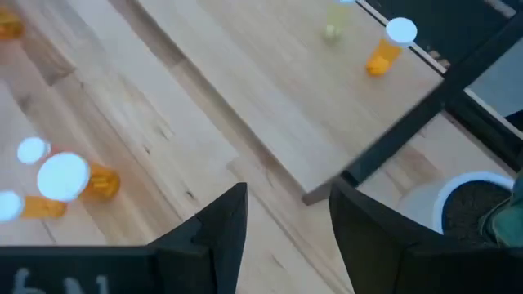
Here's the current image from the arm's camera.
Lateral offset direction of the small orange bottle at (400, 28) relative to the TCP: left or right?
Right.
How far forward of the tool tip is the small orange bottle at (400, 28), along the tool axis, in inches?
Approximately 6.2 in.
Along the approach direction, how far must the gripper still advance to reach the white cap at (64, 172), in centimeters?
Approximately 12.3 cm.
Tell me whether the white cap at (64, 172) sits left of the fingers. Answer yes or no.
Yes.
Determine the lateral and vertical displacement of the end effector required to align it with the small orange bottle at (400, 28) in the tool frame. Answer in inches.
Right 4.3 in; up 2.9 in.
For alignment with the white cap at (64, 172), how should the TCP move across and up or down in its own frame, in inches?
Left 7.8 in; down 2.0 in.
